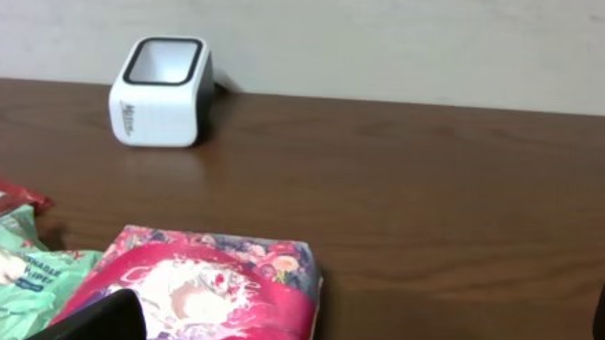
Input: If the robot exchanged the positions of the purple-pink pack and the pale teal pouch, would the pale teal pouch appear on the right or left of the purple-pink pack?
Output: Right
Input: A curtain drawn across the picture starting from the right side would cover which first, the pale teal pouch or the purple-pink pack?
Output: The purple-pink pack
